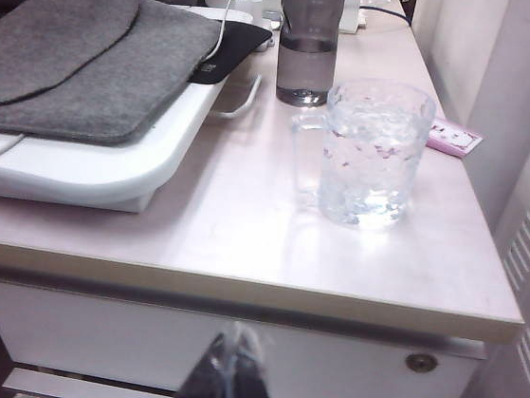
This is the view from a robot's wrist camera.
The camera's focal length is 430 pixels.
1. How far sideways must you move the gripper to be aligned with the plastic mug @ x=372, y=152?
Right 3.1 in
2. Lateral offset, tool tip to the smoky-grey bottle @ x=312, y=24?
Right 2.1 in
3. If the hand keeps moving straight where it points, how far until the fingertips are level with the pink card @ x=455, y=139?
13.8 in
4. Is it the grey felt sleeve @ x=82, y=56 or the white stand @ x=100, y=171 that's closer to the gripper fingers?
The white stand
5. Give me the range from the camera to the smoky-grey bottle @ x=312, y=24.
18.8 in
6. Robot, how far forward along the gripper's pointing direction is the plastic mug @ x=372, y=152 from your fingertips?
8.2 in
7. I'm aiming for the pink card @ x=455, y=139: left or right from here?
Right
